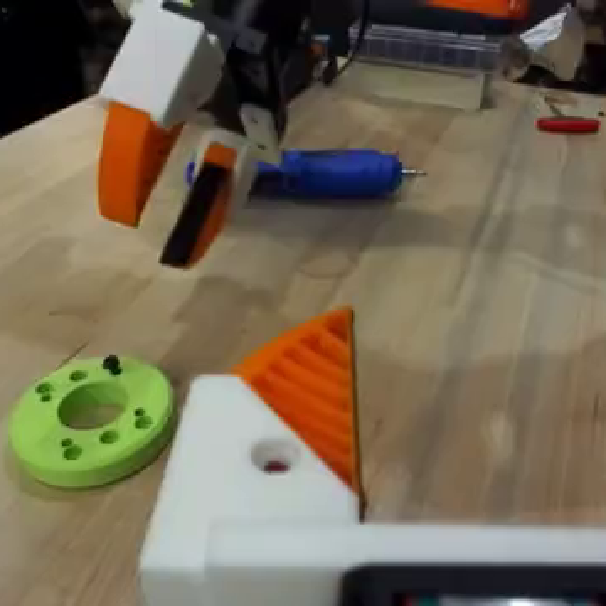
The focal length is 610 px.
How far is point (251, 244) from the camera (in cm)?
53.6
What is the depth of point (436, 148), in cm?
71.7
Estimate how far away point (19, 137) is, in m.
0.70
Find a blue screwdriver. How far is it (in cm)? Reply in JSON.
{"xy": [334, 174], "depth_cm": 57.9}
